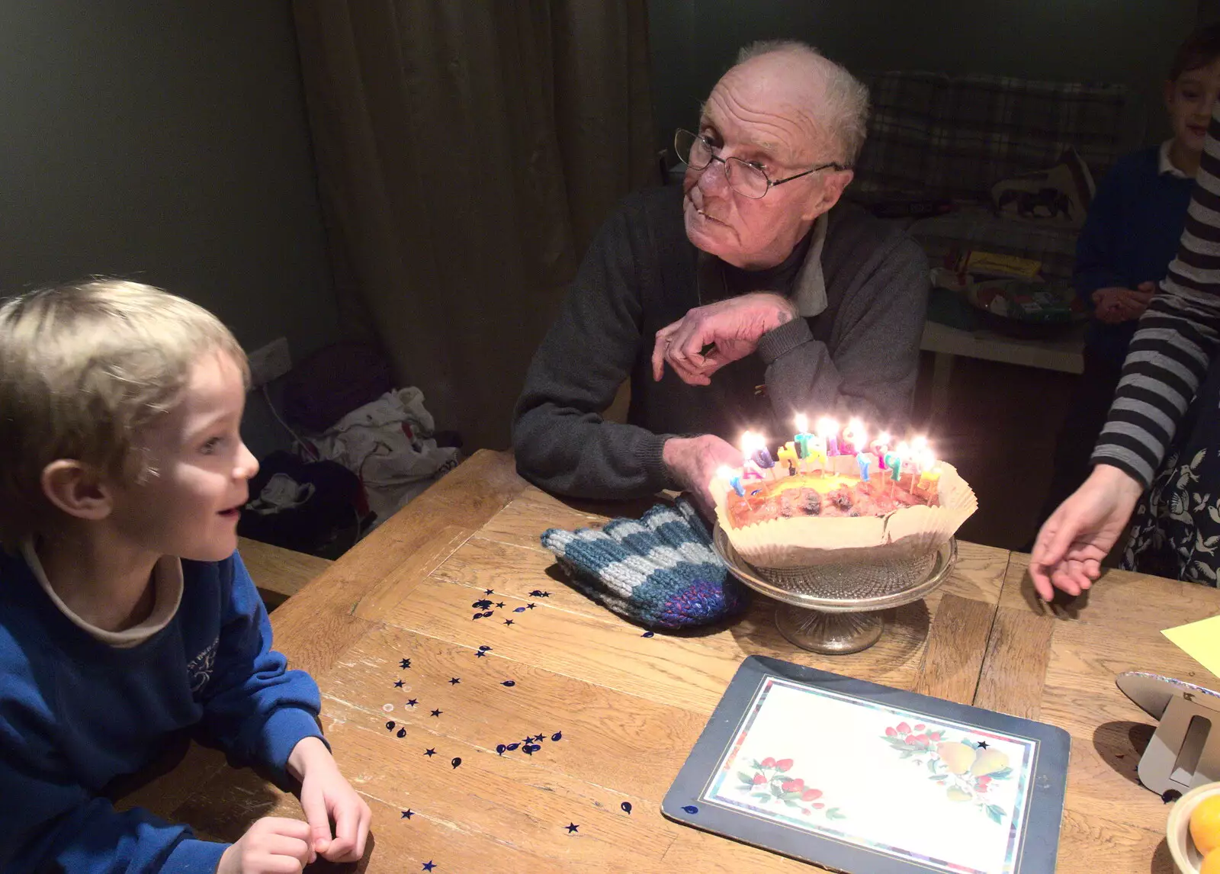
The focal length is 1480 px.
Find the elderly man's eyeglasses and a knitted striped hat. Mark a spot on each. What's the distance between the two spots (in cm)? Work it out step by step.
Elderly man's eyeglasses: pixel (735, 166), depth ≈ 160.9 cm
Knitted striped hat: pixel (652, 569), depth ≈ 140.0 cm
Gap across the image ≈ 43.0 cm
Depth gap = 160.9 - 140.0 = 20.9 cm
Distance = √(gap across the image² + depth gap²) = √(43.0² + 20.9²) = 47.8 cm
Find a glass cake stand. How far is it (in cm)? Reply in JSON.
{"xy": [839, 593], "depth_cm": 128.4}
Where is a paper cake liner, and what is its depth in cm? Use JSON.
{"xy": [853, 531], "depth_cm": 125.5}
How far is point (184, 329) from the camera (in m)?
1.082
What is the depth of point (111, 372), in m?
1.048
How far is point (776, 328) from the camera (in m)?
1.640
